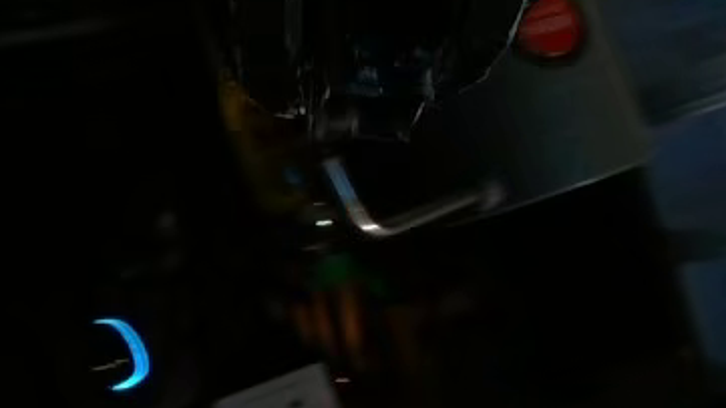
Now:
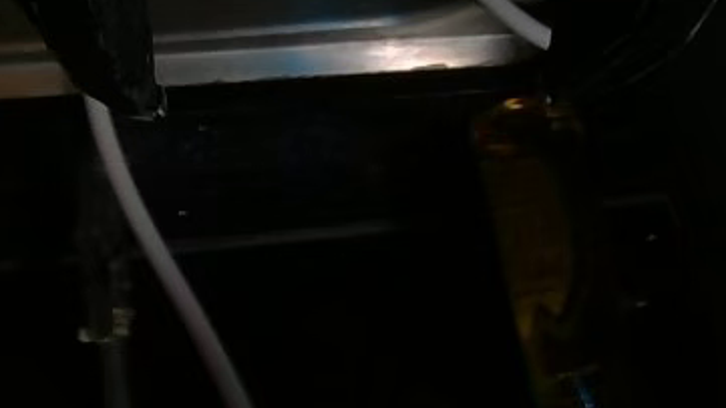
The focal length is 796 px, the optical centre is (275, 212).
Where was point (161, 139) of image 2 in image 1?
out of view
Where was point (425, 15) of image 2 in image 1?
out of view
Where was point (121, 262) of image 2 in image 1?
out of view
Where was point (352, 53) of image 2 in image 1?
out of view
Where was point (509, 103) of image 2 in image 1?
out of view
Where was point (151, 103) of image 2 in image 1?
on the gripper
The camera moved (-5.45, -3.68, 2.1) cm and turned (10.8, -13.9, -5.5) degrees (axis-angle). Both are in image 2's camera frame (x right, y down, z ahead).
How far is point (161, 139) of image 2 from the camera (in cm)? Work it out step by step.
In image 1: out of view, so can't triangulate
Estimated depth ~ 48.2 cm
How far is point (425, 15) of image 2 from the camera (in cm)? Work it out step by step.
In image 1: out of view, so can't triangulate
Estimated depth ~ 44.2 cm
